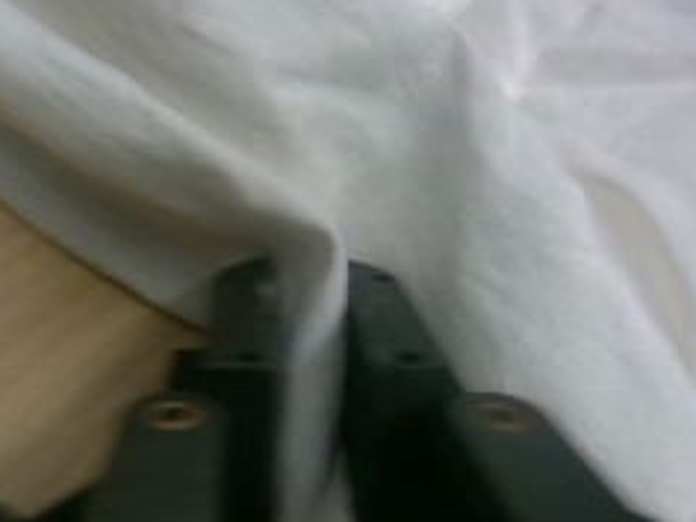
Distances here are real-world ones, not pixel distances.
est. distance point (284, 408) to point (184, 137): 45 mm
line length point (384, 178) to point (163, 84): 44 mm
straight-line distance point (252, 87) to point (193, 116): 12 mm
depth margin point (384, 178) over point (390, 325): 37 mm
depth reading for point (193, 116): 109 mm
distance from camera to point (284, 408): 81 mm
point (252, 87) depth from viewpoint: 113 mm
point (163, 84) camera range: 110 mm
